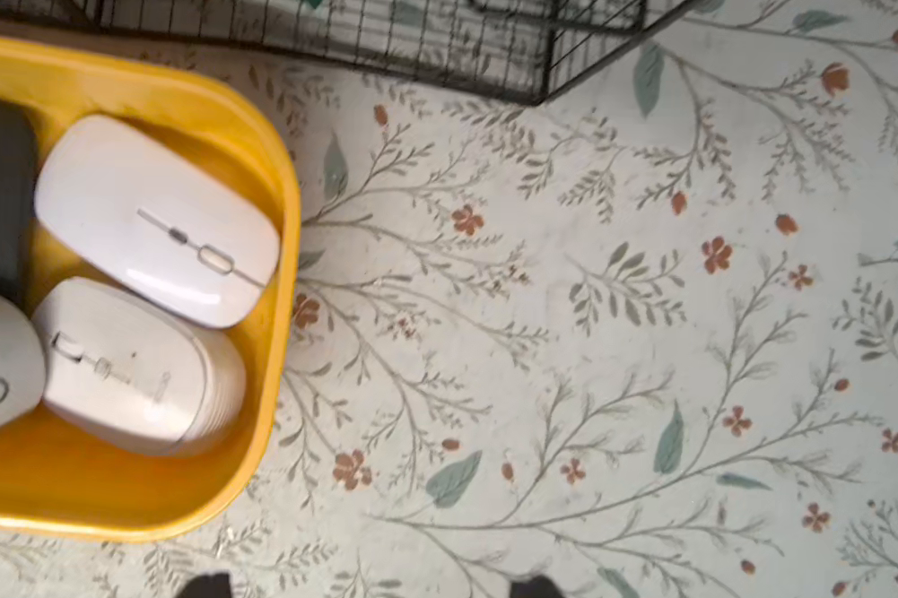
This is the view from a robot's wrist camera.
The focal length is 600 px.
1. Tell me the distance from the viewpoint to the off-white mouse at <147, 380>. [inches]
Close to 10.3 in.
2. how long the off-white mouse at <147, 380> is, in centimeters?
Roughly 9.5 cm.
